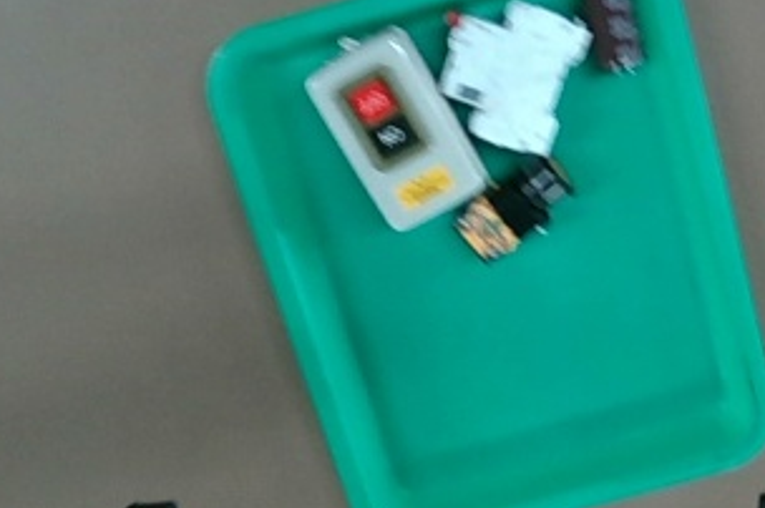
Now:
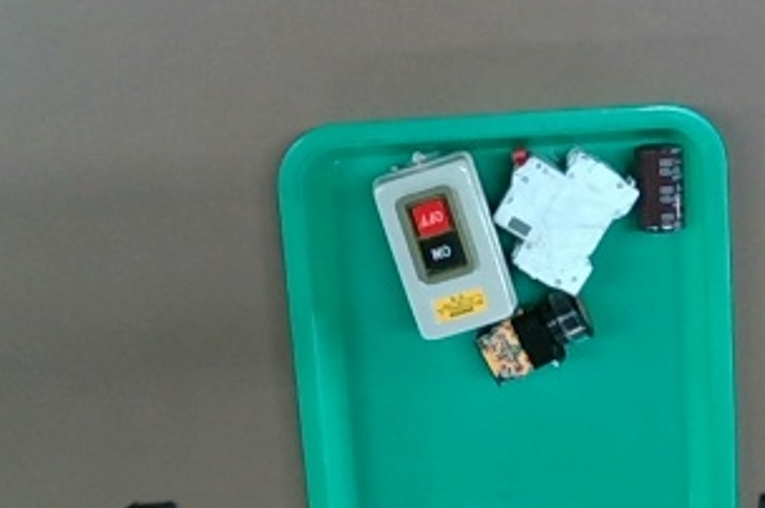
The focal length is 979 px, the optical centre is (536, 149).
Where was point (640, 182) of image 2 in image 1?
[589, 22]
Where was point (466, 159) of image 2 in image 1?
[397, 33]
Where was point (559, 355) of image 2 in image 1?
[544, 221]
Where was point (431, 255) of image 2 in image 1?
[382, 141]
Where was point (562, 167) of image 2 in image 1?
[501, 21]
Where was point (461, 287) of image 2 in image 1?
[422, 169]
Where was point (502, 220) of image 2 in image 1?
[449, 90]
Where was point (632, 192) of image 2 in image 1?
[583, 33]
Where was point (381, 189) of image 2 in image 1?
[314, 84]
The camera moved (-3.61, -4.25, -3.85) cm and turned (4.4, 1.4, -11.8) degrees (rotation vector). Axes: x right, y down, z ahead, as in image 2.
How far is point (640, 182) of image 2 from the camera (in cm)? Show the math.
Match in image 1: (589, 22)
Lens distortion: small
Without the rotation = (589, 22) rotated by (-4.4, -1.4, 11.8) degrees = (582, 108)
Shift in y = 108 - 182 = -74 px
Pixels from centre = 108 - 149 = -41 px
Depth = (focal length · move down - pixels from centre · move ahead) / shift = (979 · (-4.25) - (-41) · (-3.85)) / (-74) = (-4160.75 - 157.85) / (-74) = -4318.6 / (-74) = 58.4 cm
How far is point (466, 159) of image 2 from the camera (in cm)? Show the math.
Match in image 1: (397, 33)
Lens distortion: small
Without the rotation = (397, 33) rotated by (-4.4, -1.4, 11.8) degrees = (393, 80)
Shift in y = 80 - 159 = -79 px
Pixels from centre = 80 - 149 = -69 px
Depth = (focal length · move down - pixels from centre · move ahead) / shift = (979 · (-4.25) - (-69) · (-3.85)) / (-79) = (-4160.75 - 265.65) / (-79) = -4426.4 / (-79) = 56.0 cm
